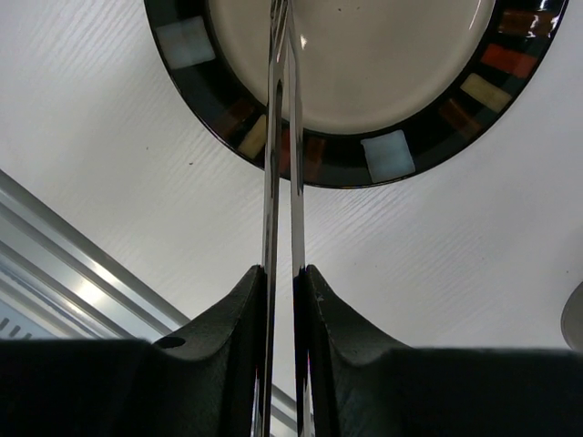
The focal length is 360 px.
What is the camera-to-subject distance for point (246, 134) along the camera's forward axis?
8.61 inches

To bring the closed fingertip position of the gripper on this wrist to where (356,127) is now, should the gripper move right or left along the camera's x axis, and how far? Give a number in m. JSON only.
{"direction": "right", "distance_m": 0.045}

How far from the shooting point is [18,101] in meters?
0.238

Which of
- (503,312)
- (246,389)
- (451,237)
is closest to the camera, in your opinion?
(246,389)

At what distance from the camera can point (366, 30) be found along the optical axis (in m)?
0.206

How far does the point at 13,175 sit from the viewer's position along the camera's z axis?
259mm

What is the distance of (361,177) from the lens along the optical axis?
22.3cm

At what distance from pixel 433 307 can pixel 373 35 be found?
206 millimetres

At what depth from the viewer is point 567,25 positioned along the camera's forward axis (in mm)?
208

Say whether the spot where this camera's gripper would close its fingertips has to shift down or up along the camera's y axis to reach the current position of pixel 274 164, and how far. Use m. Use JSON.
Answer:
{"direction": "up", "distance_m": 0.056}

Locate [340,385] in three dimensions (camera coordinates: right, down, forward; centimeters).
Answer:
(0.8, 2.6, 5.5)

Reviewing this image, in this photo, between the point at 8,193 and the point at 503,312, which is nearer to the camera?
the point at 8,193

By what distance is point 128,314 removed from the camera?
30.3 cm

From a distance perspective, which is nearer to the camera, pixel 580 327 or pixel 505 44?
pixel 505 44

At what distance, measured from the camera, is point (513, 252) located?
0.265m

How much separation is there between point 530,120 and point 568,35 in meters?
0.049

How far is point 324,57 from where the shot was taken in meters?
0.212

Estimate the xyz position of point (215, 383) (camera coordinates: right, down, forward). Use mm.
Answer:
(-12, 25, 54)

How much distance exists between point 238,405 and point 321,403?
2.0 centimetres

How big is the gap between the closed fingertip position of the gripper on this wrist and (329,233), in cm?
12.1

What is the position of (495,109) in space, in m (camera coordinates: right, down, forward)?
(0.118, -0.065, 0.204)

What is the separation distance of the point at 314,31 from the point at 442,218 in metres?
0.153

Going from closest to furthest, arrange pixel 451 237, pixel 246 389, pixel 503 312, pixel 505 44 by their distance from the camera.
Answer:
pixel 246 389, pixel 505 44, pixel 451 237, pixel 503 312

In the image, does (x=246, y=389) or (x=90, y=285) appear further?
(x=90, y=285)

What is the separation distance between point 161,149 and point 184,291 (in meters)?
0.116

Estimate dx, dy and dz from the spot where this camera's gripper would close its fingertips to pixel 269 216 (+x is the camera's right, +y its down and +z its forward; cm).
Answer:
(-1.2, -2.4, 11.1)

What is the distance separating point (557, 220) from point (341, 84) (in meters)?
0.185
